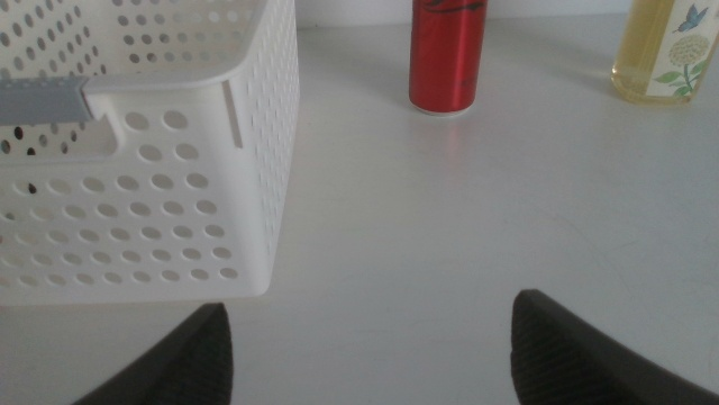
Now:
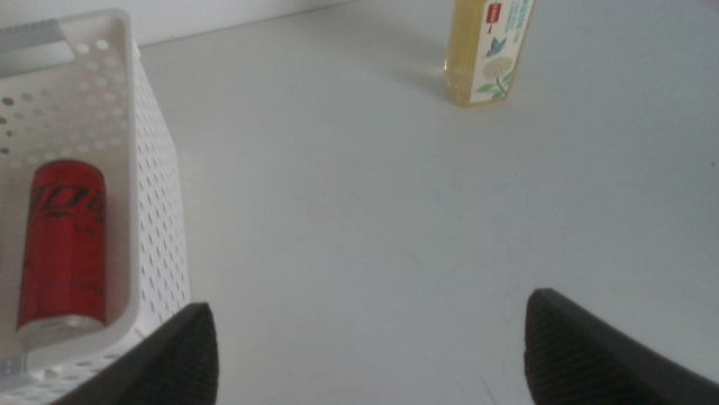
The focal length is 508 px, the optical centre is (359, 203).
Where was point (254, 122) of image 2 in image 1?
[386, 88]
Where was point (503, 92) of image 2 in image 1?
[689, 90]
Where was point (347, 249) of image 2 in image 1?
[478, 204]
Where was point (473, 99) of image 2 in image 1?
[650, 92]
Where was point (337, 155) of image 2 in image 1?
[476, 123]
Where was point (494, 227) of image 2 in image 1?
[681, 214]
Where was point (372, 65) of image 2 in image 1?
[524, 61]
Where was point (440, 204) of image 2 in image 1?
[605, 181]
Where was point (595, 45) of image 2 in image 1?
out of view
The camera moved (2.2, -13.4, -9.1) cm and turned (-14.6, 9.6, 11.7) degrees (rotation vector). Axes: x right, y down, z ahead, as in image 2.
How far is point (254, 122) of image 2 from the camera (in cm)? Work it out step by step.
In image 1: (386, 88)
Lens distortion: small
Corrected for the turn = (386, 88) rotated by (14.6, -9.6, -11.7) degrees = (258, -55)
Shift in y = -55 - 122 = -177 px
Pixels from centre = -55 - 203 = -258 px
Depth = (focal length × move down - pixels from centre × move ahead) / shift = (508 × (-13.4) - (-258) × (-9.1)) / (-177) = (-6807.2 - 2347.8) / (-177) = -9155 / (-177) = 51.7 cm
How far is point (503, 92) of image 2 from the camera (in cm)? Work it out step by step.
In image 1: (689, 90)
Lens distortion: small
Corrected for the turn = (689, 90) rotated by (14.6, -9.6, -11.7) degrees = (564, -100)
Shift in y = -100 - 92 = -192 px
Pixels from centre = -100 - 203 = -303 px
Depth = (focal length × move down - pixels from centre × move ahead) / shift = (508 × (-13.4) - (-303) × (-9.1)) / (-192) = (-6807.2 - 2757.3) / (-192) = -9564.5 / (-192) = 49.8 cm
